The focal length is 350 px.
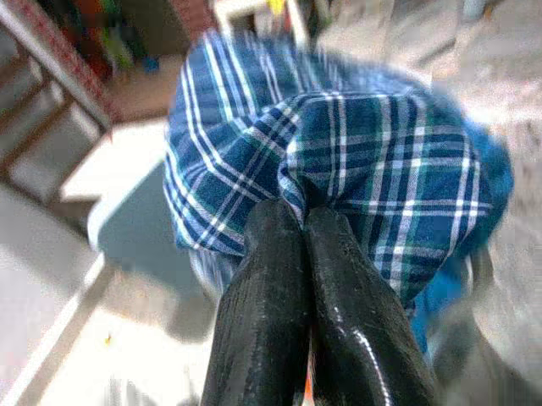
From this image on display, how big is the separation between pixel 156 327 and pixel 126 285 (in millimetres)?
240

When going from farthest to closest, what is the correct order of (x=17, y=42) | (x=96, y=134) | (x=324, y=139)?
(x=96, y=134) → (x=17, y=42) → (x=324, y=139)

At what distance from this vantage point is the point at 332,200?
106 mm

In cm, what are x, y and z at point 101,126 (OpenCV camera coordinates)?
(-56.5, -24.5, 110.9)

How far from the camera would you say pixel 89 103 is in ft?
3.83

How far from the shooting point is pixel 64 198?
0.89m

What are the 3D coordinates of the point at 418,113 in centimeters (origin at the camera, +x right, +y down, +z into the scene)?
(4.7, -2.9, 11.2)

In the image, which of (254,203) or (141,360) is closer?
(254,203)

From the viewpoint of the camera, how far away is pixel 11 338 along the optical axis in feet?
3.17

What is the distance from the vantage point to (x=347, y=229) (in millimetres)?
80

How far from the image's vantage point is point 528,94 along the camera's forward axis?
1126mm

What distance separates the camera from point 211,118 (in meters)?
0.14

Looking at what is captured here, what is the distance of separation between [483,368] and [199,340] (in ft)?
2.31

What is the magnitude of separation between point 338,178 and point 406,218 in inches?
1.02

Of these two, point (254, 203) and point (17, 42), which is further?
point (17, 42)

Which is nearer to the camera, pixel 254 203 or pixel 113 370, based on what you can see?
pixel 254 203

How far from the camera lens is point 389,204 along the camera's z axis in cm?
11.0

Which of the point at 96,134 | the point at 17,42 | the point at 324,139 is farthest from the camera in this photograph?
the point at 96,134

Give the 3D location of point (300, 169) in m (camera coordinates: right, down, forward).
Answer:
(0.008, -0.009, 0.101)

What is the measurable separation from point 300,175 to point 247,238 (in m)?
0.03

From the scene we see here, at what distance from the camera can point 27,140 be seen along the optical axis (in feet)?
3.08

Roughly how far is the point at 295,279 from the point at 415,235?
60 mm

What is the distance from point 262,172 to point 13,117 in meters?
1.10
